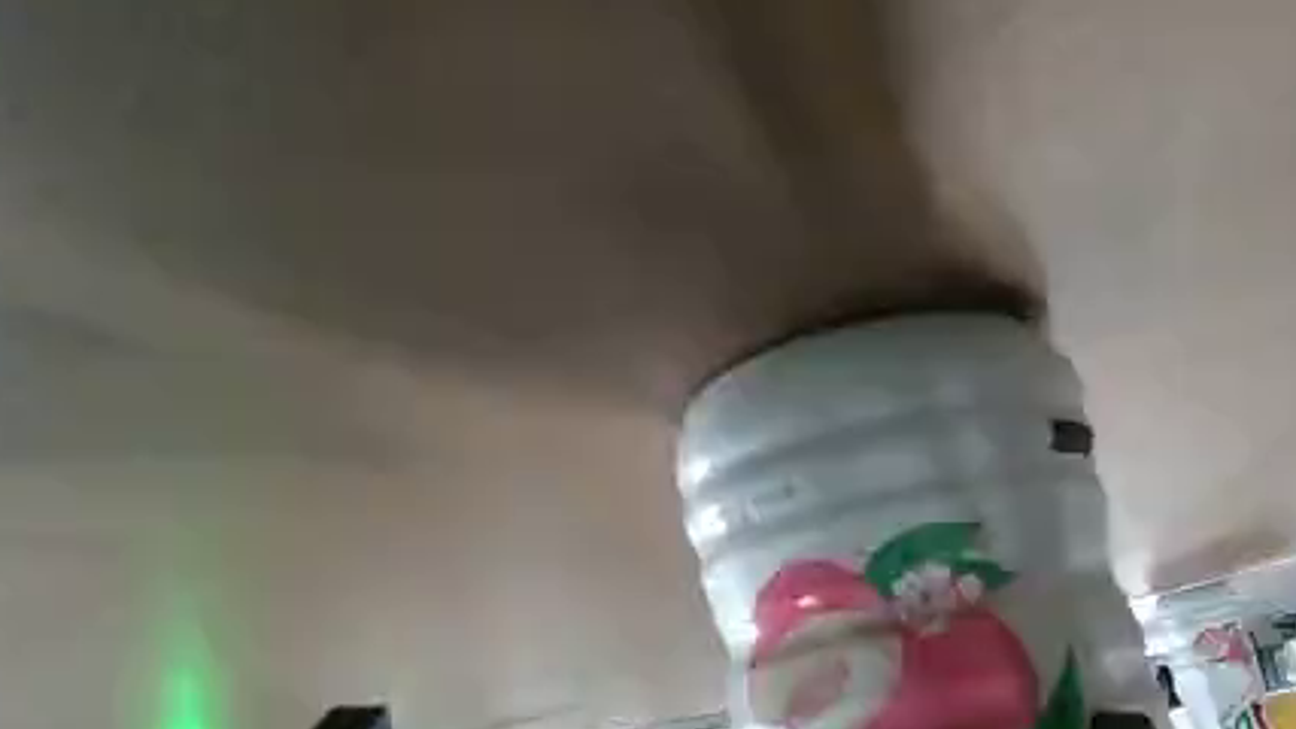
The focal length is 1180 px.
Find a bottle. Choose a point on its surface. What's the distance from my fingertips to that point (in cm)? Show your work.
Where the fingertips would meet: pixel (747, 727), depth: about 15.6 cm
Bottle: pixel (896, 523), depth: about 15.5 cm
Ahead = object depth - fingertip depth = 15.5 - 15.6 = -0.1 cm
Right of the fingertips: about 2.0 cm
Down from the fingertips: about -2.7 cm
Straight-line distance = sqrt(ahead^2 + right^2 + down^2) = sqrt((-0.1)^2 + 2.0^2 + (-2.7)^2) = 3.4 cm
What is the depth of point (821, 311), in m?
0.160
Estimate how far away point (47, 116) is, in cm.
8.6
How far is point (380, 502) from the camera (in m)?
0.207
